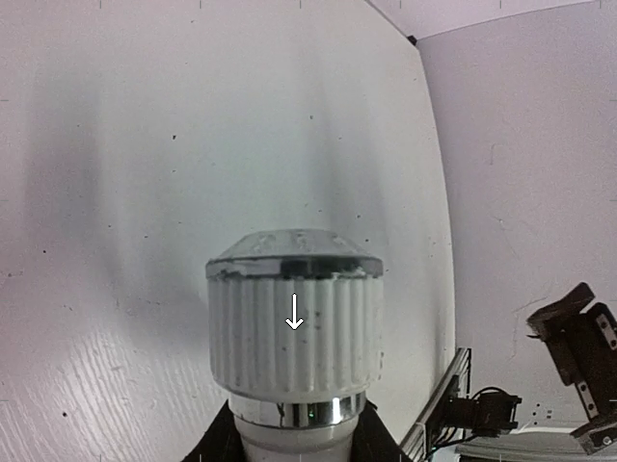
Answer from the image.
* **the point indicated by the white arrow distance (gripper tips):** 2 inches
